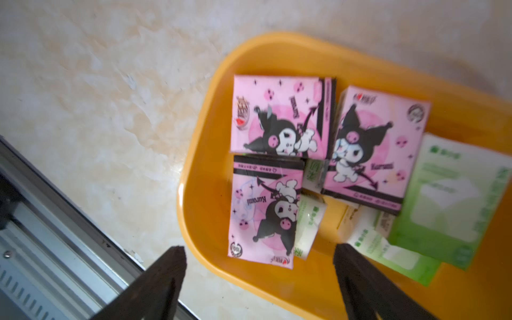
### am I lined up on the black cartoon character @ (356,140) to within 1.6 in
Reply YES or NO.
NO

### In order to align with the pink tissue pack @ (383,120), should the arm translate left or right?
right

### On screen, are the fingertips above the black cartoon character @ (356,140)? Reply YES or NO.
NO

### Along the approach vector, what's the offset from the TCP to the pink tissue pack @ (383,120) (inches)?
2.1

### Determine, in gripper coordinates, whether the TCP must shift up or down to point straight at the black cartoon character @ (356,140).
up

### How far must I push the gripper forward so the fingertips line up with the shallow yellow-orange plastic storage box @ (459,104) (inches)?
2.1

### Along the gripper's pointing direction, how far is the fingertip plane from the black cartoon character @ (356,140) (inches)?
2.0

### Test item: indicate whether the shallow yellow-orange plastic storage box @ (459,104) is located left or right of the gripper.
right

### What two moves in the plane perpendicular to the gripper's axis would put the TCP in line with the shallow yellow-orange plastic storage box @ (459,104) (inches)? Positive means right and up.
(5.0, 2.6)

